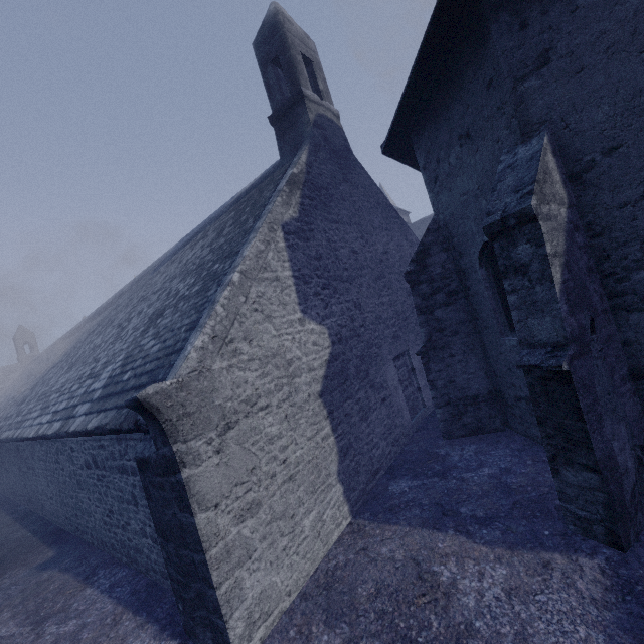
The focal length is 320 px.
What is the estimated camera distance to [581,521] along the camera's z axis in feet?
13.0

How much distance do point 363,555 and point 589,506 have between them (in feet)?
9.88

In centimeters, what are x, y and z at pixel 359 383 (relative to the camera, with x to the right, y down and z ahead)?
(83, 136, 710)

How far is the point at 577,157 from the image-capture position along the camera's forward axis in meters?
4.19

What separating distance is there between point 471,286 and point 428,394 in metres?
4.18

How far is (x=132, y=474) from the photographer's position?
5453 mm

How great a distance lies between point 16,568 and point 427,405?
11.3m

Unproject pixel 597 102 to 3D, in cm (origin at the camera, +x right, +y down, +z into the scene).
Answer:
(342, -273, 400)

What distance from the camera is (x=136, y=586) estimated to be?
5.68 meters

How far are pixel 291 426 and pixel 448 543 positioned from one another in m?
2.76

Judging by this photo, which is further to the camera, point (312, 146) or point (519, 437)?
point (312, 146)

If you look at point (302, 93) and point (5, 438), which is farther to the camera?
point (5, 438)

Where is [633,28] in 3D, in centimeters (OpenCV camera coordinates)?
(360, -339, 372)

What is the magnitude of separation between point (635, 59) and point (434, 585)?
6.68 meters

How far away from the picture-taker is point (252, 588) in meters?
3.93

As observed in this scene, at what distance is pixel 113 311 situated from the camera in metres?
15.2

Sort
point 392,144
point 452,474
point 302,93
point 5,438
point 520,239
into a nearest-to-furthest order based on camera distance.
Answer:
point 520,239 → point 452,474 → point 392,144 → point 302,93 → point 5,438

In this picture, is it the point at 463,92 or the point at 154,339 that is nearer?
the point at 463,92

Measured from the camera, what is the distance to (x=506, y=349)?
254 inches

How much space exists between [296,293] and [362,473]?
3.77m

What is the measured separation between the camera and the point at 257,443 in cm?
450

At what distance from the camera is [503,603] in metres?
3.48

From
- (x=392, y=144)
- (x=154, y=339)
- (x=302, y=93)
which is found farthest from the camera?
(x=302, y=93)
